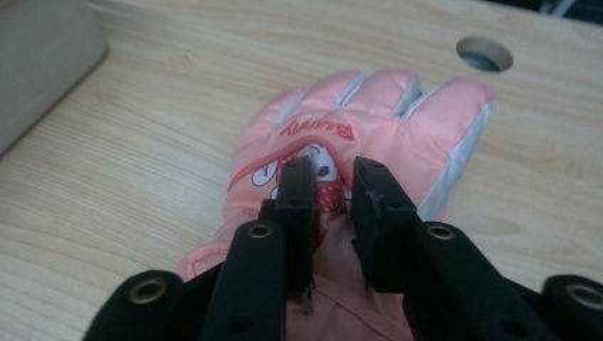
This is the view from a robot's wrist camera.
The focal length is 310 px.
From the lens, the pink glove at pixel (356, 142) is about 12.1 centimeters away.
The photo places point (51, 98) at a depth of 21.7 centimeters.
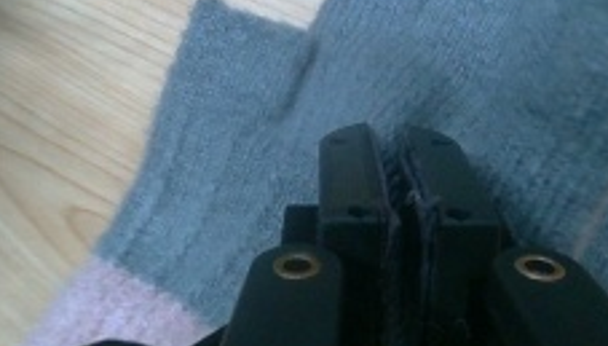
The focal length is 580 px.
From the lens, point (285, 1) is about 19.3 centimeters away.
The photo places point (582, 323) at a depth of 6.0 centimeters.
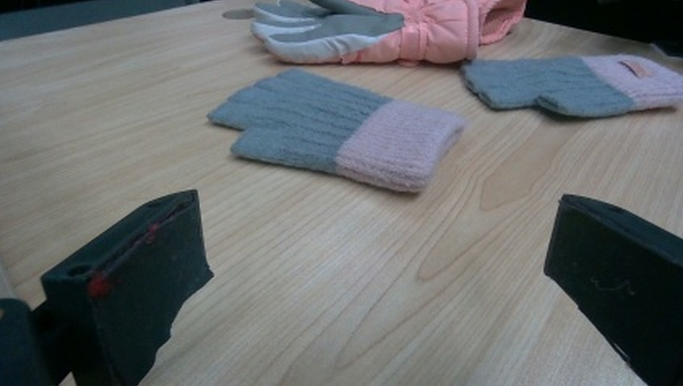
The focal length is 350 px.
From the lens, the grey mitten at pixel (339, 130) is about 21.7 centimeters away.
The photo places point (492, 355) at a depth of 12.4 centimeters.
